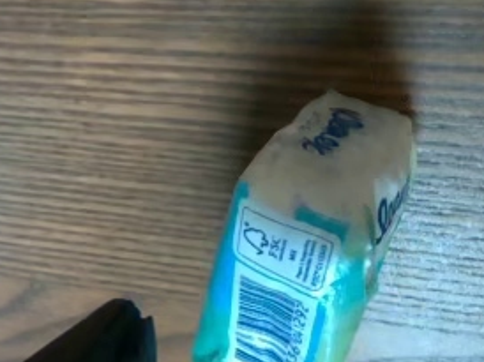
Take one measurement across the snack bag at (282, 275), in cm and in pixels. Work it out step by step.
Physical size ≈ 2.8 cm
Endpoints: (217, 254), (365, 302)
Size in the image = √((365 - 217)² + (302 - 254)²) = 156 px
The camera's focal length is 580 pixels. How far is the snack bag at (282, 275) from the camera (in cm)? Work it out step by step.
Depth = focal length · physical size / size in the image = 580 · 2.8 / 156 = 10.4 cm
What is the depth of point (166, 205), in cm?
16.3
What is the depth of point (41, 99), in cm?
15.9
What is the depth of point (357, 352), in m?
0.17
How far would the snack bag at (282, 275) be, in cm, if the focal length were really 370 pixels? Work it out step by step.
Depth = focal length · physical size / size in the image = 370 · 2.8 / 156 = 6.6 cm
